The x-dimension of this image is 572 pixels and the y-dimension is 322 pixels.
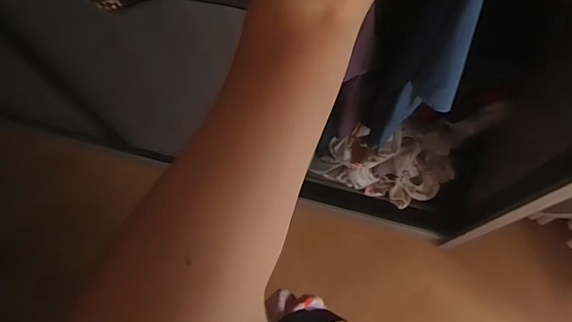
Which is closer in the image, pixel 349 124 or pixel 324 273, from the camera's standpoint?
pixel 349 124

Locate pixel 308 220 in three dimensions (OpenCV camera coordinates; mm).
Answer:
(76, 197, 1428)

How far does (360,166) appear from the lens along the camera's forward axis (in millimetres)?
1248

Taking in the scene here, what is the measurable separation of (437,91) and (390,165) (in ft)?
1.735

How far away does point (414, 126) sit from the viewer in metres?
1.235

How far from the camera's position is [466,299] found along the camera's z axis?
136.9 cm

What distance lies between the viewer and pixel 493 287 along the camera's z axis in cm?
134.2

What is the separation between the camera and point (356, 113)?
40.78 inches

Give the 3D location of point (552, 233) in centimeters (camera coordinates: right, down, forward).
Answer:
(83.2, 22.6, 133.8)

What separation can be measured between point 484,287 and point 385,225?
35.4 cm

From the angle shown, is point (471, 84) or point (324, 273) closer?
point (471, 84)

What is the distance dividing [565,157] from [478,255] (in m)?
0.640

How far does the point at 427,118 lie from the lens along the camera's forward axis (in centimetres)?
122.4

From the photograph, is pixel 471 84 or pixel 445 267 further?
pixel 445 267

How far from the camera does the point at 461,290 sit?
54.18 inches

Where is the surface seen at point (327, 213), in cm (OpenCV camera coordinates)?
(13.9, 17.6, 143.9)

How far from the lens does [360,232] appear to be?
1451mm

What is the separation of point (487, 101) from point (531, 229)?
479 millimetres

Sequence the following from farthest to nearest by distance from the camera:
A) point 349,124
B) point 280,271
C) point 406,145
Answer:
point 280,271
point 406,145
point 349,124

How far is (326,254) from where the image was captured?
1444 mm

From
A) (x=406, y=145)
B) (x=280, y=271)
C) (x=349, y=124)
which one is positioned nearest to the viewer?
(x=349, y=124)

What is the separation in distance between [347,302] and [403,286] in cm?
19.5

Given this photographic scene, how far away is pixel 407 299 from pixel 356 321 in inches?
7.15
